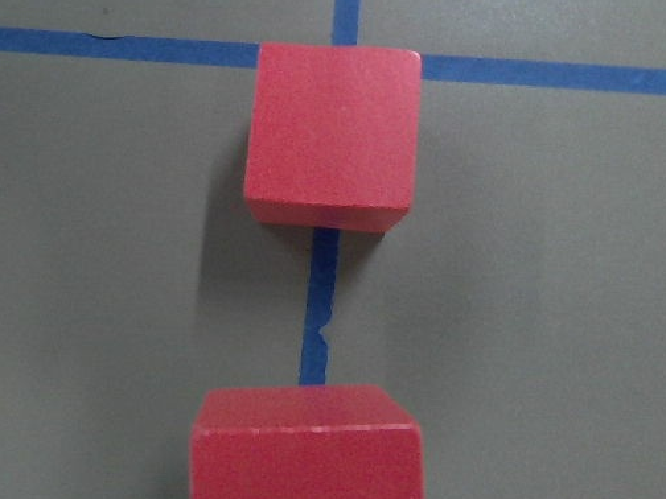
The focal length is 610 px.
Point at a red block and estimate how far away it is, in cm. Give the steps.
Position in the image: (305, 471)
Endpoints: (192, 471), (420, 471)
Apparent size = 420 - 192 = 228 px
True size ≈ 5.0 cm
Depth = focal length * true size / apparent size = 610 * 5.0 / 228 = 13.4 cm
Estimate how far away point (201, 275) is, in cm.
23.2
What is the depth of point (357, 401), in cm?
15.6
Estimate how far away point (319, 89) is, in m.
0.19
